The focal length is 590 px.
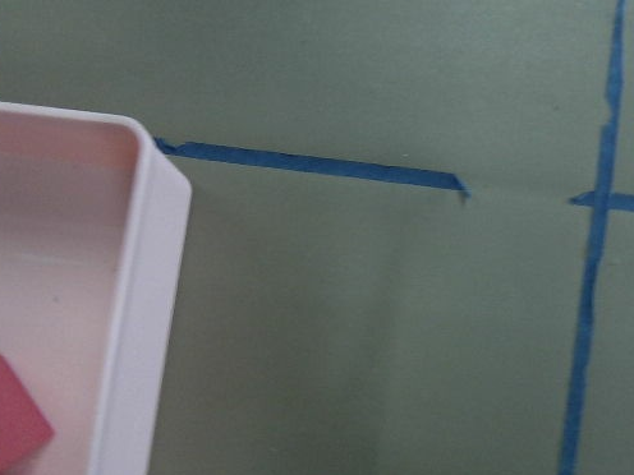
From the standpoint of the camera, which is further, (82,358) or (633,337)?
(82,358)

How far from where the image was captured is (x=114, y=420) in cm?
28.5

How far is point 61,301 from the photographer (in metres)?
0.375

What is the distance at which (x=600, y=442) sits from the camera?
0.345 meters

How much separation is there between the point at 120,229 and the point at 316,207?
4.80 inches

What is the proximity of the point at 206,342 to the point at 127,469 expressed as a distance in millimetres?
82

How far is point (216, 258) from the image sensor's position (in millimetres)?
370

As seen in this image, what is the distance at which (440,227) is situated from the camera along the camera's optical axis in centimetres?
36.0

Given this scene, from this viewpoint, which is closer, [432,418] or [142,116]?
[432,418]

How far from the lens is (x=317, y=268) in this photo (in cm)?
36.5

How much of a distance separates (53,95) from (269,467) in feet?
0.885

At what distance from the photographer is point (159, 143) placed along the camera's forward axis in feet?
1.239

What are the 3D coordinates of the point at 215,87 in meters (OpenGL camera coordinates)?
(-0.064, 0.094, -0.377)

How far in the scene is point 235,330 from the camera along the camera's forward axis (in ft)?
1.203

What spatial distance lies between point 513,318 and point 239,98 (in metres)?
0.217

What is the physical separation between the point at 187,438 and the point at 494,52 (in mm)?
304

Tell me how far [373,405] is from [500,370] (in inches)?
3.14

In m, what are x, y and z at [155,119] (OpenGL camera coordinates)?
(-0.101, 0.074, -0.379)

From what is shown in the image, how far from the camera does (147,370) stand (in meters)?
0.332

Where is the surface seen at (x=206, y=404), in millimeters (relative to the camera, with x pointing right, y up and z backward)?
(-68, -102, -366)
